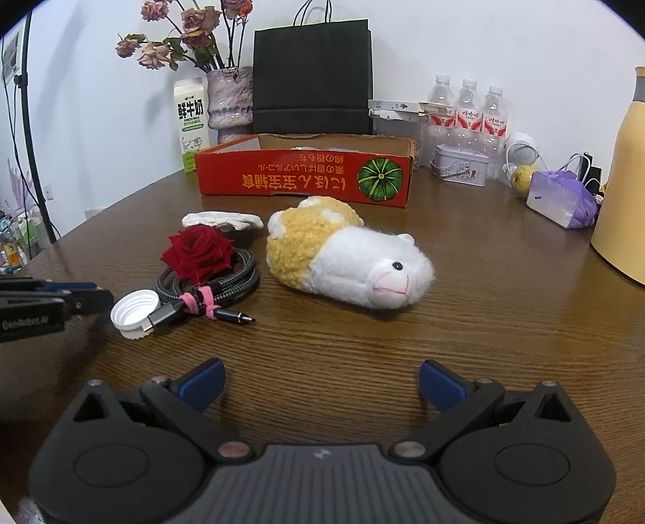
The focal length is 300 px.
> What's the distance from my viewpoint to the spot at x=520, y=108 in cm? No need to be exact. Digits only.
49
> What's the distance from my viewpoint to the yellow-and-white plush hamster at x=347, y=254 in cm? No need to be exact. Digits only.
19
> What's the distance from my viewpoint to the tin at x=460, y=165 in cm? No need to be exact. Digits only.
50
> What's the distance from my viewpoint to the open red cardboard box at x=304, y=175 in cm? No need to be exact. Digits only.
39
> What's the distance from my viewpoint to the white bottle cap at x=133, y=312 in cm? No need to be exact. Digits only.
18
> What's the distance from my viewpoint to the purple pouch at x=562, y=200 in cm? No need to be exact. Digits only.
36
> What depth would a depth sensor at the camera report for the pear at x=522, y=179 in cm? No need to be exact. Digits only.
44
